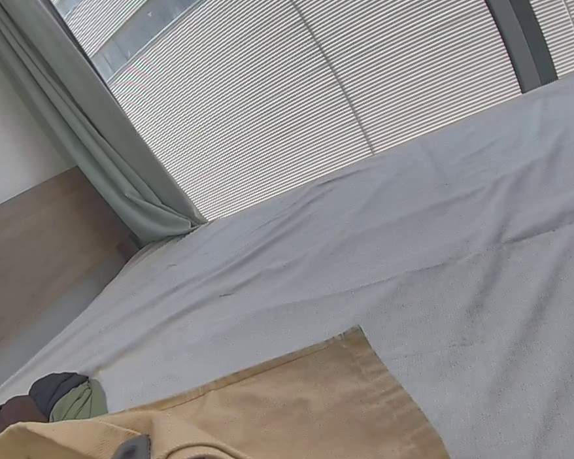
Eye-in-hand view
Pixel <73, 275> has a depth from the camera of 41.9 in.
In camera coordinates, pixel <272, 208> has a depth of 42.0 in.
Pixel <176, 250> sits 44.7 in from the camera.
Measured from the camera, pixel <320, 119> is 47.1 in away.
